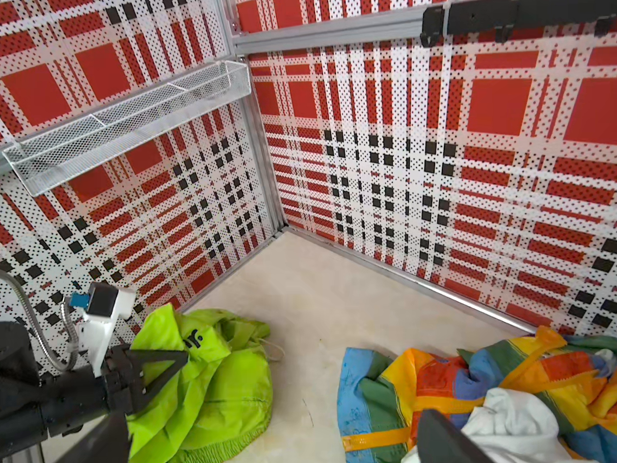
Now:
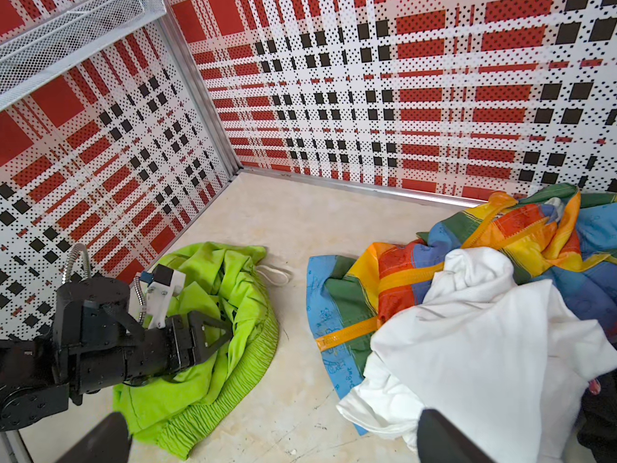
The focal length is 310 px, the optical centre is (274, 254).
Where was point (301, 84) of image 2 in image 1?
[360, 172]
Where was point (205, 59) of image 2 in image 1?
[274, 130]
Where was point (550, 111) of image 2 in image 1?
[611, 263]
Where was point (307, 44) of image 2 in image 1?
[374, 144]
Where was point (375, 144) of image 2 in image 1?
[423, 241]
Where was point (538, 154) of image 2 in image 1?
[592, 296]
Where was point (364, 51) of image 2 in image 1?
[428, 163]
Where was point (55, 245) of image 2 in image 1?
[110, 275]
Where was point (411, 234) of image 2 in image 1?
[451, 347]
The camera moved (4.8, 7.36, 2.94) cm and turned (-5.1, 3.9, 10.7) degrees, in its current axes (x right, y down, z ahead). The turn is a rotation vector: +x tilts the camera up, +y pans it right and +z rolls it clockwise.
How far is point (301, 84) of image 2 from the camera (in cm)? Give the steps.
In image 1: (360, 172)
Lens distortion: small, but non-square pixels can throw off triangulation
Estimated depth ≈ 62.9 cm
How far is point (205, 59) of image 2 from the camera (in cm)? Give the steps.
In image 1: (274, 130)
Lens distortion: small, but non-square pixels can throw off triangulation
Estimated depth ≈ 72.2 cm
